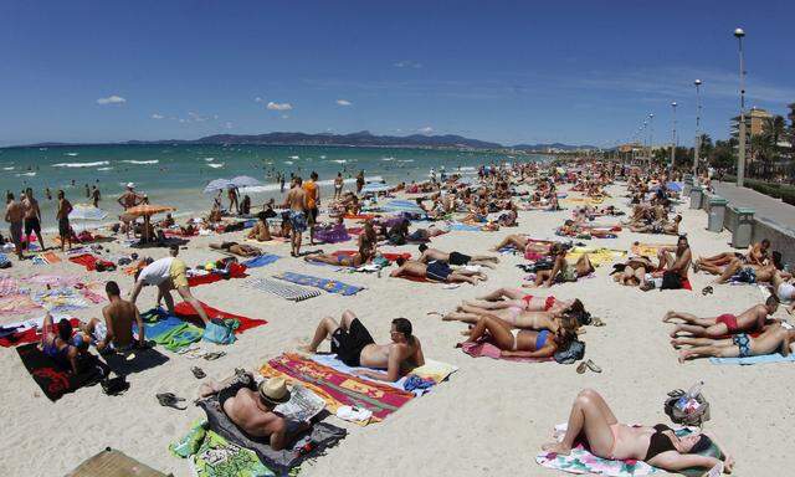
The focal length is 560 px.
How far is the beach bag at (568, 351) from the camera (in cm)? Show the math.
Endpoints: (556, 362), (585, 342)
True span ≈ 38.2 cm
Span in the image = √((585 - 556)² + (362 - 342)²) = 35 px
Depth = focal length · true span / span in the image = 560 · 38.2 / 35 = 611.2 cm
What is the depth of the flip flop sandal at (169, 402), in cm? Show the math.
Endpoints: (155, 395), (185, 402)
True span ≈ 29.0 cm
Span in the image = √((185 - 155)² + (402 - 395)²) = 31 px
Depth = focal length · true span / span in the image = 560 · 29.0 / 31 = 523.9 cm
